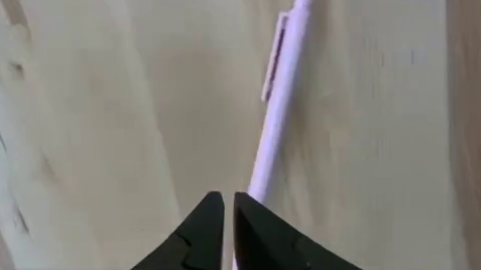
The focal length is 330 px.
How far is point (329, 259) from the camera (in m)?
0.063
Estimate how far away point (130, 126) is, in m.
0.147
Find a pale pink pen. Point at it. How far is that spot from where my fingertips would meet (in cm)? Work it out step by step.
Where the fingertips would meet: pixel (233, 209), depth: about 11.0 cm
Pale pink pen: pixel (291, 34), depth: about 13.7 cm
Ahead = object depth - fingertip depth = 13.7 - 11.0 = 2.7 cm
Right of the fingertips: about 2.7 cm
Down from the fingertips: about -6.9 cm
Total distance = sqrt(ahead^2 + right^2 + down^2) = sqrt(2.7^2 + 2.7^2 + (-6.9)^2) = 7.9 cm
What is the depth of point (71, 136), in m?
0.147
